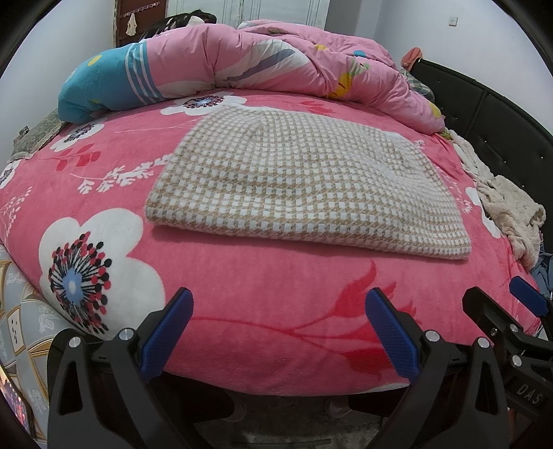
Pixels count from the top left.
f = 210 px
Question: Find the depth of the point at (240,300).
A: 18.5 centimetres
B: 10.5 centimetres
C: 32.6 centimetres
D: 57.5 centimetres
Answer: A: 18.5 centimetres

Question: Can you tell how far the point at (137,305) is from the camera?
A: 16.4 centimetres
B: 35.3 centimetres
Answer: A: 16.4 centimetres

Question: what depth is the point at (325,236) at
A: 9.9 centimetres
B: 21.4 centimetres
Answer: B: 21.4 centimetres

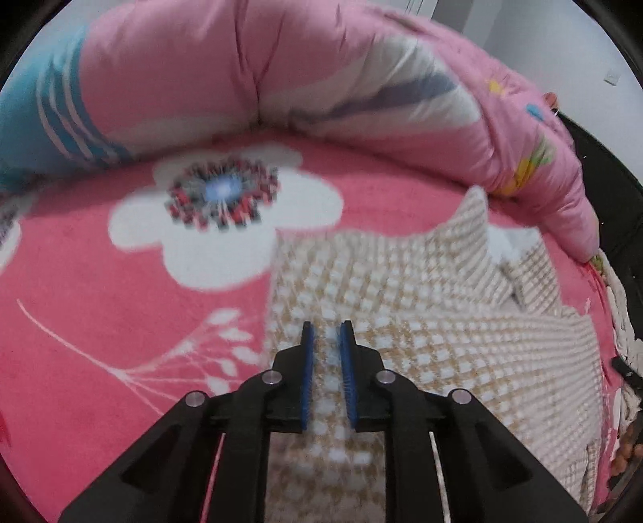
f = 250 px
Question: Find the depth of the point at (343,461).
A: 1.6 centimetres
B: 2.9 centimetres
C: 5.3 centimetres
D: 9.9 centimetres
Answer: D: 9.9 centimetres

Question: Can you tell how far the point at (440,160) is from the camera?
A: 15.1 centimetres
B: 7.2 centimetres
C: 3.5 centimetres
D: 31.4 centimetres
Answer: D: 31.4 centimetres

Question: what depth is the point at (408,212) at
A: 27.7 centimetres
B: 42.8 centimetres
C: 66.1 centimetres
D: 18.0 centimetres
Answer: A: 27.7 centimetres

